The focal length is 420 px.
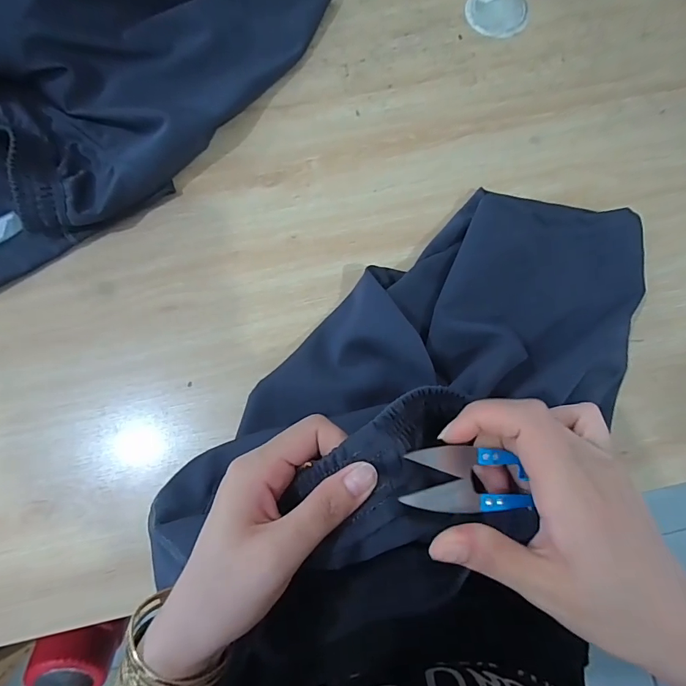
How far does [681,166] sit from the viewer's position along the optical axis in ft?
1.305

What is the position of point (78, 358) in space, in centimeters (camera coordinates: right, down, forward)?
(-23.7, 1.4, 37.9)

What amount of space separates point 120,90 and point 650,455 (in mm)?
576

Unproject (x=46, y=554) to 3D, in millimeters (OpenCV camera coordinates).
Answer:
(-244, 174, 348)

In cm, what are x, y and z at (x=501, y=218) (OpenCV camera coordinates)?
(14.3, -11.3, 37.5)

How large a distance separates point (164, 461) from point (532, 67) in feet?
1.734

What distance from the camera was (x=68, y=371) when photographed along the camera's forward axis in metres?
0.377

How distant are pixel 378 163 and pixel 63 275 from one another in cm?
31.6

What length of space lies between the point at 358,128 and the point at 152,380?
12.34 inches

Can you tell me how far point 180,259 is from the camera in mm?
397

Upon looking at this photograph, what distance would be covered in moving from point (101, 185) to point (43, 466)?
0.838 ft

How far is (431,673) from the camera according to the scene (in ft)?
0.911

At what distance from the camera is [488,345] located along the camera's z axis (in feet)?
1.093

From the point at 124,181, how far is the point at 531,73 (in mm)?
417

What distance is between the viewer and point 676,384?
361mm

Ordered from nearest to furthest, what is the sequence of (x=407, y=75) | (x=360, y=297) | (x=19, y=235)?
(x=360, y=297)
(x=19, y=235)
(x=407, y=75)

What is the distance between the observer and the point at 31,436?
0.366 metres

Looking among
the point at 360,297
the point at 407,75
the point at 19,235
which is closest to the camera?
the point at 360,297

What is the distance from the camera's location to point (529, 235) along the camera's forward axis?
1.238 ft

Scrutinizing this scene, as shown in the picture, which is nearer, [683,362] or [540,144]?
[683,362]

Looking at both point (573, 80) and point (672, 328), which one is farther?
point (573, 80)

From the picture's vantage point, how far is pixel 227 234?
404mm

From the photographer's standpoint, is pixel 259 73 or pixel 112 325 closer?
pixel 112 325
